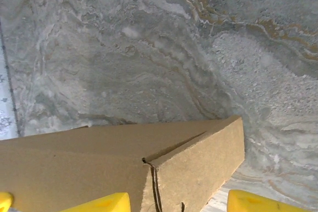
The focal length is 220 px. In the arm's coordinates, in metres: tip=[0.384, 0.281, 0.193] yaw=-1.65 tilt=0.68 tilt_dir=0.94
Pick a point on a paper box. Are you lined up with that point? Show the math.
Paper box: at (110, 154)
Going straight down, the gripper lands at: (265, 137)
Gap right in the image ≈ -0.056 m
Gap up in the image ≈ 0.012 m (measured in the arm's xy plane; from this camera angle, the point appears below the landing spot)
Image right, in the arm's axes = (cos(yaw), sin(yaw)) = (cos(-1.65), sin(-1.65)) = (-0.079, -0.997)
Image up, in the arm's axes = (-sin(yaw), cos(yaw)) = (0.997, -0.079)
Move = gap right × image right + gap up × image up = -0.056 × (-0.079, -0.997) + 0.012 × (0.997, -0.079) = (0.016, 0.055) m
Goal = tip + move = (0.384, 0.281) + (0.016, 0.055) = (0.400, 0.336) m
Length of the move = √(0.016² + 0.055²) = 0.057 m
Lined up (within 0.02 m)? 0.057 ≥ 0.02, so no
